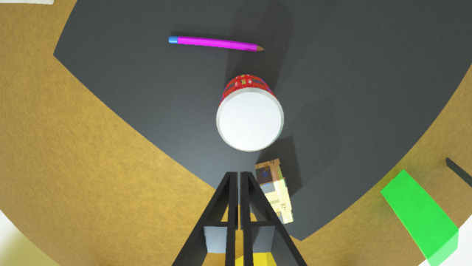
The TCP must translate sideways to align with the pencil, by 3.2 cm to the left.
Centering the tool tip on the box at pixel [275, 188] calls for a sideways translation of 5.9 cm to the right.
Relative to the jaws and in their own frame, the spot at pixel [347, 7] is 17.4 cm to the right, 13.7 cm up and 24.3 cm forward.
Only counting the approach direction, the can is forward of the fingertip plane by 13.6 cm.
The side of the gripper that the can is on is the right.
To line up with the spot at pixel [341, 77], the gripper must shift right.
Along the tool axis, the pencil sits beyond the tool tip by 23.5 cm.
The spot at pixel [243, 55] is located 24.9 cm from the end effector's fingertips.
